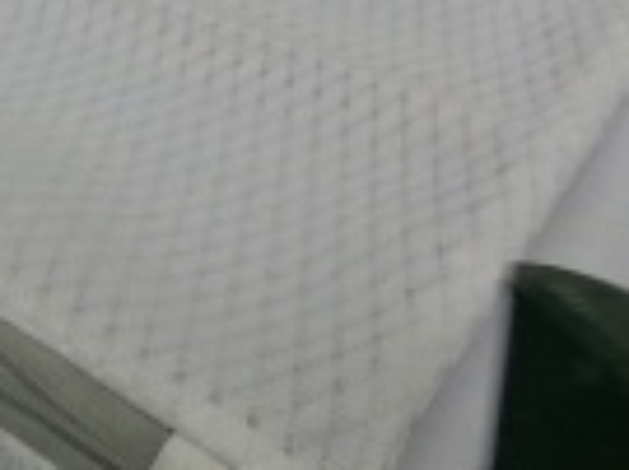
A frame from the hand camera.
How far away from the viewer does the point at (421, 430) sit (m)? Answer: 0.168 metres
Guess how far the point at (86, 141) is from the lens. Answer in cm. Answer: 21.2 centimetres
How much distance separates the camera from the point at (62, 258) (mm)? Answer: 187 millimetres
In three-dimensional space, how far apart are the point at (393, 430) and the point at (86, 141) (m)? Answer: 0.092 metres
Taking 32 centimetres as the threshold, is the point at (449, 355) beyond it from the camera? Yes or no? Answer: no
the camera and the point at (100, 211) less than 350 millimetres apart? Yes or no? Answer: yes
